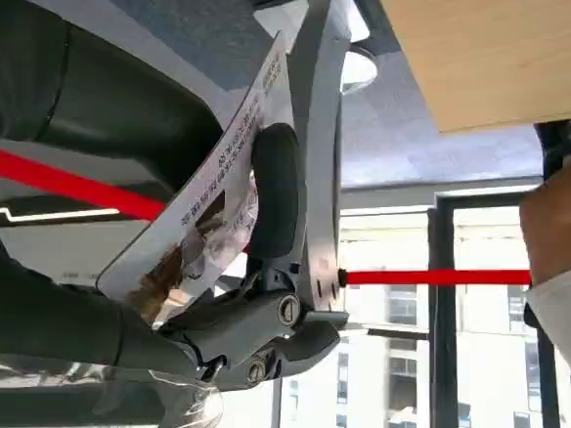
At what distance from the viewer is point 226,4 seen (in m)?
1.37

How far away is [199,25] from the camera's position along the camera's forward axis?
1481 mm

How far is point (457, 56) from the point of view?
0.39 metres

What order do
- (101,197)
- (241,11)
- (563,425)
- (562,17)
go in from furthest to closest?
(563,425) > (241,11) > (101,197) > (562,17)

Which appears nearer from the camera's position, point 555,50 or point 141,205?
point 555,50

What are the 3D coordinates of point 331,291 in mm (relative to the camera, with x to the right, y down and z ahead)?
(132, 226, 1239)

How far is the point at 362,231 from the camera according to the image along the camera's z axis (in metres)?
3.31

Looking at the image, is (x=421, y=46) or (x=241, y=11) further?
(x=241, y=11)

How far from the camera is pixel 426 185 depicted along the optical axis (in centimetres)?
311.7

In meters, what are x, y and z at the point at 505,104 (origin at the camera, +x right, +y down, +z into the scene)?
(0.234, -0.118, 0.466)

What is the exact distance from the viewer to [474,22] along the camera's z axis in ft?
1.12

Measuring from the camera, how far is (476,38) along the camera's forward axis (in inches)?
14.20

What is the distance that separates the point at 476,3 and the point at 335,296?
40.51 inches

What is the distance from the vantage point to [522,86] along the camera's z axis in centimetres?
43.1

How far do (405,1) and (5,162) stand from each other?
0.57 metres

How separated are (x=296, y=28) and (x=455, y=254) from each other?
220.4 centimetres

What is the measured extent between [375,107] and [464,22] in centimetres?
173.2

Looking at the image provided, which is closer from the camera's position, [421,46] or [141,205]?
[421,46]

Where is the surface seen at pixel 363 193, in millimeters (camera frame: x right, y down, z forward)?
(580, -152, 3248)

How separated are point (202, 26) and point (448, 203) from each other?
2.25 m

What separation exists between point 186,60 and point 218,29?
0.825 feet

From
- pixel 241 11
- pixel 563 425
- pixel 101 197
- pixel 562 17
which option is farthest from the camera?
pixel 563 425

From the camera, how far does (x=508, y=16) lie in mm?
332
